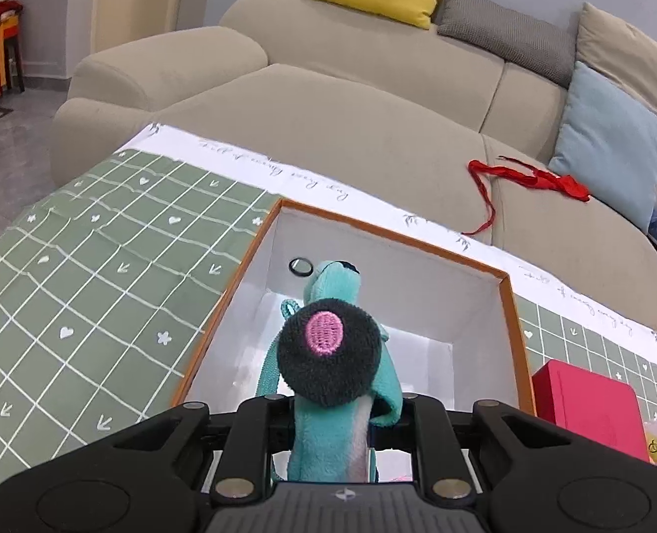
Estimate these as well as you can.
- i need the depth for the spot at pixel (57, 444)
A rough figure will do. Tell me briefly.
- The camera is 206 mm from the spot at pixel (57, 444).
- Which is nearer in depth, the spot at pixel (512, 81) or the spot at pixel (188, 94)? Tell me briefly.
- The spot at pixel (188, 94) is nearer the lens.
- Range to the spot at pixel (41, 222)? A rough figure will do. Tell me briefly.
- Close to 360 mm.
